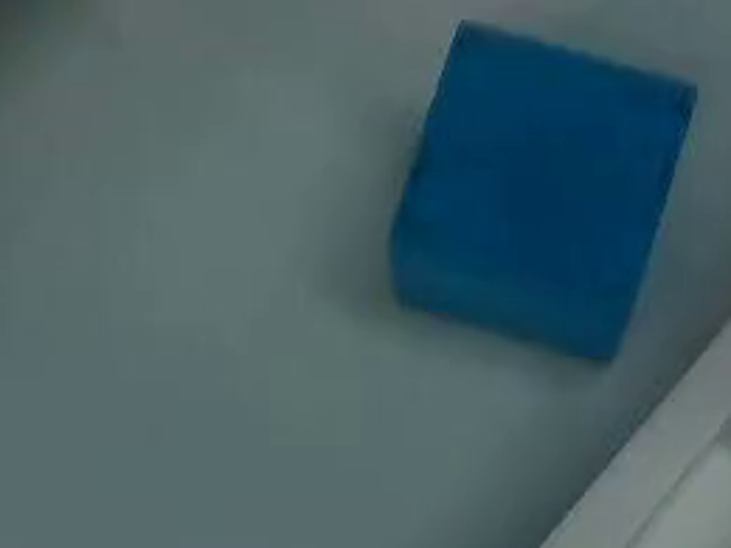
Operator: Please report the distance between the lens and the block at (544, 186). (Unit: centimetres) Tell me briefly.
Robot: The distance between the lens and the block at (544, 186) is 35.6 cm.
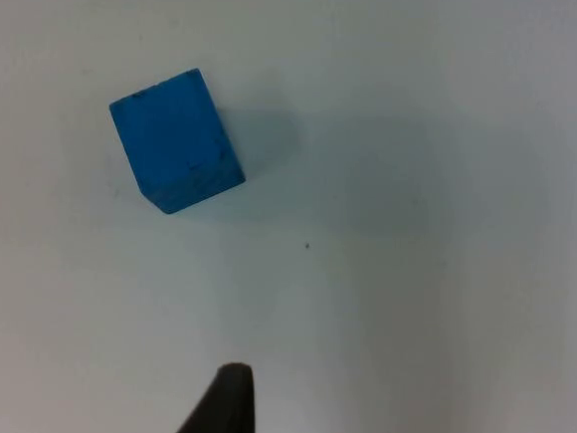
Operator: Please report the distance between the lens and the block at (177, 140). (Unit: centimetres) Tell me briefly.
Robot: The distance between the lens and the block at (177, 140) is 29.6 cm.
